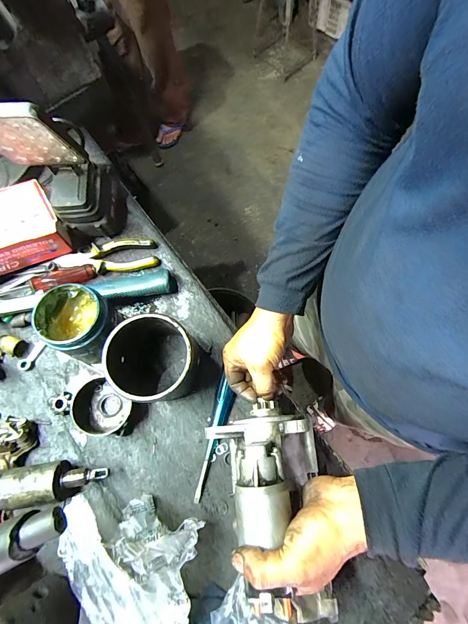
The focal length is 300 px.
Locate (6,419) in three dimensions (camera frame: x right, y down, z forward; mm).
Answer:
(-334, 160, 465)

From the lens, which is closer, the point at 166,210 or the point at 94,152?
the point at 94,152

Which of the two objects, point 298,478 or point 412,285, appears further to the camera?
point 298,478

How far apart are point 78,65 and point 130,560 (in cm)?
74.5

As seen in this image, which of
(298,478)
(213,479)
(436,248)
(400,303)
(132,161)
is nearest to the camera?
(436,248)

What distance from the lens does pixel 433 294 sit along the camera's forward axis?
0.635ft

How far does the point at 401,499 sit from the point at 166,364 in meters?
0.360

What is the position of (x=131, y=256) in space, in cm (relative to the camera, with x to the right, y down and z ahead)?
(-17.5, -9.6, 54.1)

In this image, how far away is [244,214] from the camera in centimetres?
147.8

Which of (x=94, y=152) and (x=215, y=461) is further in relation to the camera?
(x=94, y=152)

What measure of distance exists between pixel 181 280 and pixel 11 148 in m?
0.270

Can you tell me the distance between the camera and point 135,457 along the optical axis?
0.449 m

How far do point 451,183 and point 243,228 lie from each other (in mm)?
1329

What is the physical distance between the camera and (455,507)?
0.233m

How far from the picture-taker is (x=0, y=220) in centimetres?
50.3

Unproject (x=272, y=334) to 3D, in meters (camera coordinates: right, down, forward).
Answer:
(0.049, 0.028, 0.371)

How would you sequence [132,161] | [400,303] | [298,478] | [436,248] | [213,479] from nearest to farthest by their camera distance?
[436,248] < [400,303] < [298,478] < [213,479] < [132,161]

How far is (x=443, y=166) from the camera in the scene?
17.0cm

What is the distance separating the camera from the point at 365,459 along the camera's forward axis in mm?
1132

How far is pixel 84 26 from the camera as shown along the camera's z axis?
0.532 m

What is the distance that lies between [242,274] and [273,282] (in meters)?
1.049

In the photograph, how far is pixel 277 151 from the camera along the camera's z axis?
5.147 ft

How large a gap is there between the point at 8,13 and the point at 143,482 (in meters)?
0.671
